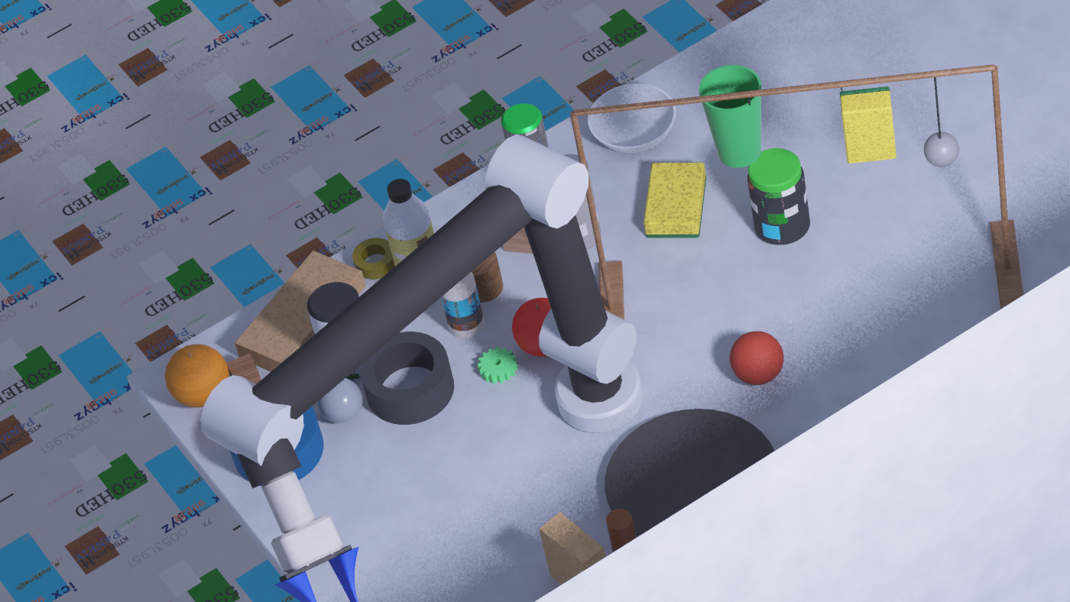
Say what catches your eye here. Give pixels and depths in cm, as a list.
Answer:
- sponge (867, 124): 422.9 cm

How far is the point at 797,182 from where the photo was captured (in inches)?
177.28

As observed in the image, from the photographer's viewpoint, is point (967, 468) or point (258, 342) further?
point (258, 342)

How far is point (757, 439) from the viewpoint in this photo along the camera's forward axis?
4.35 metres

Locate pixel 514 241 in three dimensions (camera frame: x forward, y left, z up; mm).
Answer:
(4619, 26, 77)

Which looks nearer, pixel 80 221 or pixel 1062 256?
pixel 1062 256

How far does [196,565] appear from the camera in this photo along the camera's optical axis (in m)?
5.48

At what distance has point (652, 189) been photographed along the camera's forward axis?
15.179 ft

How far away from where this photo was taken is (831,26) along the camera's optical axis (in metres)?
4.81

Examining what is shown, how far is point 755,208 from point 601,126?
29.6cm

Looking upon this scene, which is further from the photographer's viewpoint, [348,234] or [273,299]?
[348,234]

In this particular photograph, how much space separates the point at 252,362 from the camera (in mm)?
4528

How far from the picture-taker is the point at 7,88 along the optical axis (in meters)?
6.22

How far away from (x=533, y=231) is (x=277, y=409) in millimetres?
360

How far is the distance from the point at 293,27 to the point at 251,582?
46.80 inches

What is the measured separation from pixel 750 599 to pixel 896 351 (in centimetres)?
53.7

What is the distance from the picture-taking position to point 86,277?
590.4 centimetres

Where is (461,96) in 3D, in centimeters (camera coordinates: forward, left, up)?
(605.1, 12.4, 34.5)
